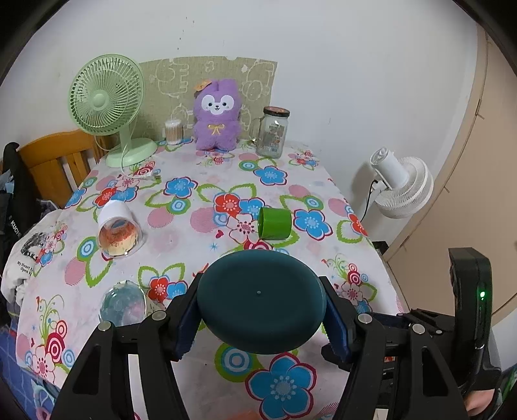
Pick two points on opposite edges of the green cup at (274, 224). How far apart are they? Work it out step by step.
Physical span ≈ 5.0 cm
Opposite edges: (274, 208), (274, 239)
Span in pixels = 239 − 208 = 31 px
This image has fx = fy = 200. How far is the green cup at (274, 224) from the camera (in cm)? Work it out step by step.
Distance = focal length × physical span ÷ span in pixels = 200 × 5.0 ÷ 31 = 32.3 cm
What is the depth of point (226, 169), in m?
0.48
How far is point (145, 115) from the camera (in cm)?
50.0
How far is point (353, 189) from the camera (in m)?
0.87
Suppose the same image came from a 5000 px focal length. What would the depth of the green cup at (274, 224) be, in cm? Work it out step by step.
Distance = focal length × physical span ÷ span in pixels = 5000 × 5.0 ÷ 31 = 806.5 cm
